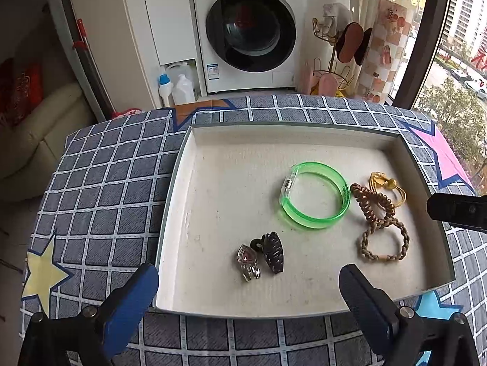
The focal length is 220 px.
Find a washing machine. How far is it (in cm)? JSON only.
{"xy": [235, 28], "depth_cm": 86.2}
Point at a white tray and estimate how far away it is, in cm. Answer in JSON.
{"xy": [231, 170], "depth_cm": 25.2}
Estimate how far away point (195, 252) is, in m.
0.202
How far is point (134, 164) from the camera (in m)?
0.269
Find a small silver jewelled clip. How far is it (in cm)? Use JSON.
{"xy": [247, 257], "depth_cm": 19.1}
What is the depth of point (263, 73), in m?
1.180
